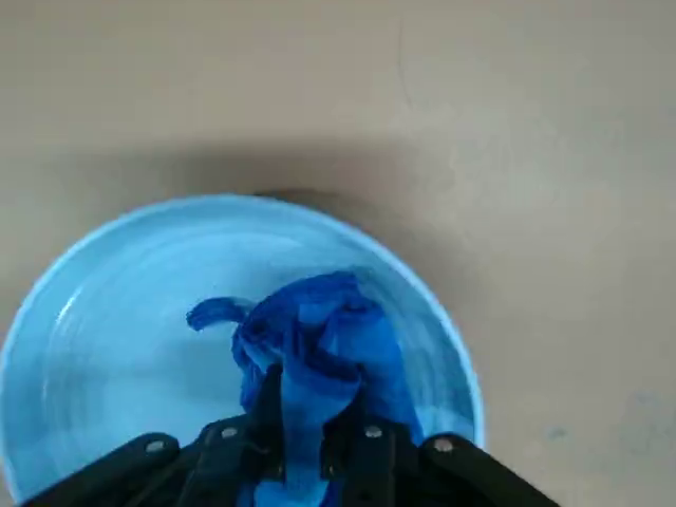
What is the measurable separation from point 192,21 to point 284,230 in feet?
0.295

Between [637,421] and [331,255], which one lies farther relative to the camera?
[637,421]

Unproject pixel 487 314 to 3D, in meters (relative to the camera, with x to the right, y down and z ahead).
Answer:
(0.063, 0.024, 0.175)

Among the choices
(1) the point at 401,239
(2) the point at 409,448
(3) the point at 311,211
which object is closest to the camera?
(2) the point at 409,448

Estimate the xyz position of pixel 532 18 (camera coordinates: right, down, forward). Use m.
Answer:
(0.072, -0.091, 0.153)

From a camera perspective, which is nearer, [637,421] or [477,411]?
[477,411]

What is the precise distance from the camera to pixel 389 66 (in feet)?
0.520

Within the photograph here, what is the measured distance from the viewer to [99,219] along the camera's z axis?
0.174 metres

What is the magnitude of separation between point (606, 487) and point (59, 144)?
0.285 metres

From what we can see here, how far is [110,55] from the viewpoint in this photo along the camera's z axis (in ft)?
0.531

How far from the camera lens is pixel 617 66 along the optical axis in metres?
0.155

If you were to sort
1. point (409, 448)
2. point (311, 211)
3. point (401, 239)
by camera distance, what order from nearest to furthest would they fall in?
point (409, 448)
point (311, 211)
point (401, 239)

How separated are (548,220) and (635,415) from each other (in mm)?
98

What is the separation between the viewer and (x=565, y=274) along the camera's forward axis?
6.69 inches

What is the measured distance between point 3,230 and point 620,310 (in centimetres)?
26.8

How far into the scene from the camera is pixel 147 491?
8.4 centimetres

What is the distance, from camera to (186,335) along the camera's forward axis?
175 millimetres

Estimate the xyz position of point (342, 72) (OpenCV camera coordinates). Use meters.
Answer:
(0.001, -0.073, 0.160)

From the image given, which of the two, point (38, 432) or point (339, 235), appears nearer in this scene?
point (339, 235)

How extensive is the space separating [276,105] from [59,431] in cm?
16.9

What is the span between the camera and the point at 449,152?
0.163 meters

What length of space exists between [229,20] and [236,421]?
0.146m

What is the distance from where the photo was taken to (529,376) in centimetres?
17.9
